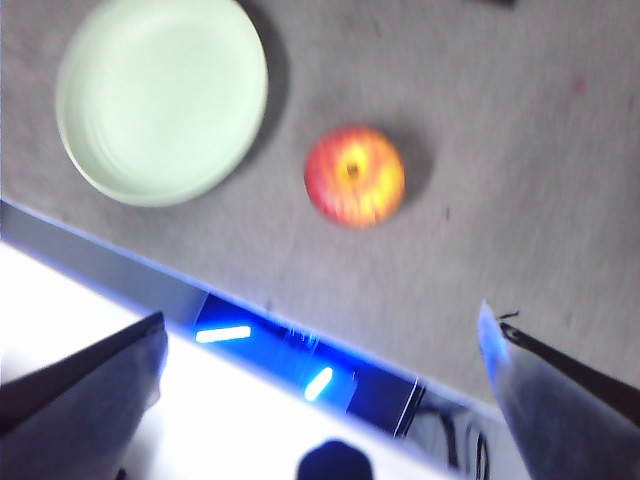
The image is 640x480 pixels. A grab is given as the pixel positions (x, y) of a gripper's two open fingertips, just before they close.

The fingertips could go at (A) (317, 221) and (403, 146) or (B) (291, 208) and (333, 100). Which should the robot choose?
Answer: A

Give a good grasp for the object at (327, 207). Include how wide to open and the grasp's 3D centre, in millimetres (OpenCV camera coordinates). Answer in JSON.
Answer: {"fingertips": [[315, 224], [403, 140]], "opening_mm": 88, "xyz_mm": [22, -41, 330]}

